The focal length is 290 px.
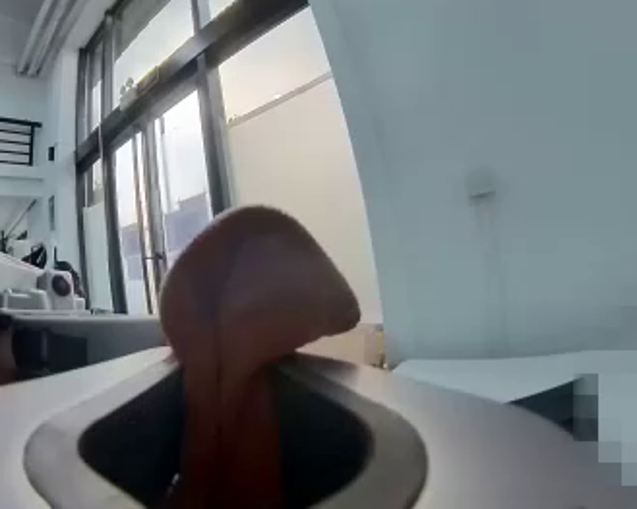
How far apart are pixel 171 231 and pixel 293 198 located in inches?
41.14

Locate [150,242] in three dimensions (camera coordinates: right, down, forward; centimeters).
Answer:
(-129.8, -6.0, 202.0)

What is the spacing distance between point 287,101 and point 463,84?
0.942m

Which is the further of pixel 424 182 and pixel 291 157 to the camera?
pixel 291 157

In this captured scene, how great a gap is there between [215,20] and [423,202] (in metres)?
1.733

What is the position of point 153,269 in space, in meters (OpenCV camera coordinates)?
(-1.255, 0.157, 2.031)

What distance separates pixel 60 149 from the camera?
8.294 feet

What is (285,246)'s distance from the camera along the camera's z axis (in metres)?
0.104

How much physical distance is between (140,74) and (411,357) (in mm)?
2985

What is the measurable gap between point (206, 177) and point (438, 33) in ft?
4.905

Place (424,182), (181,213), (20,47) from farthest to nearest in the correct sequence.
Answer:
(20,47) > (181,213) > (424,182)

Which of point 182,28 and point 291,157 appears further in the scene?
point 182,28

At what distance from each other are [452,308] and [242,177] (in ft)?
4.210

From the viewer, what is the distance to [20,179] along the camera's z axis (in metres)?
2.718

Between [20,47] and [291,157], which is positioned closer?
[291,157]

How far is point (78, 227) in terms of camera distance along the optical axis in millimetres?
2729

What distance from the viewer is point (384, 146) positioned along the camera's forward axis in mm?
978

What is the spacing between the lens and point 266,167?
1577 mm

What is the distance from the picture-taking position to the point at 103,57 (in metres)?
2.282

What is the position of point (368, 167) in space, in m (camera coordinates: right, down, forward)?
(0.180, -0.291, 1.001)

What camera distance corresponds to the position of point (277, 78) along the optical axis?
4.861 feet

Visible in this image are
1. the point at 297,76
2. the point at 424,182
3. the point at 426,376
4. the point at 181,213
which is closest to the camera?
the point at 426,376

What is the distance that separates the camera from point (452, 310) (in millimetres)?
948
